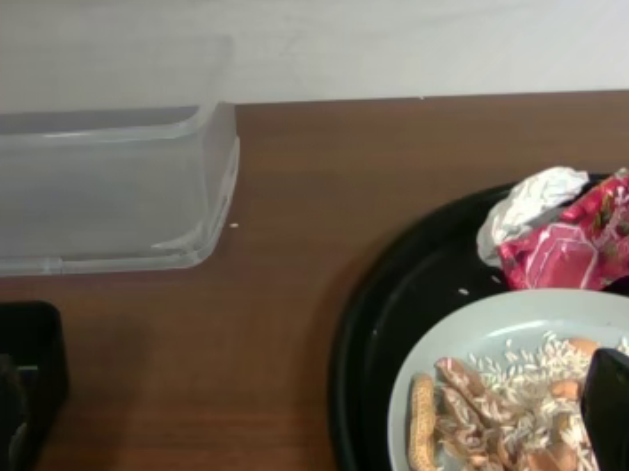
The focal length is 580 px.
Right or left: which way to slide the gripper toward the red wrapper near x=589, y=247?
right
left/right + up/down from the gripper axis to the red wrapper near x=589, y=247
172 millimeters to the right / 121 millimeters down
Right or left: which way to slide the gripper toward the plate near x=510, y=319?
right
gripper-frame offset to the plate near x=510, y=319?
110 millimeters to the right / 133 millimeters down / 176 millimeters forward
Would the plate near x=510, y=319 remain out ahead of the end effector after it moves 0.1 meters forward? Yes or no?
yes
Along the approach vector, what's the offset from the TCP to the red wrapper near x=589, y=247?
about 228 millimeters
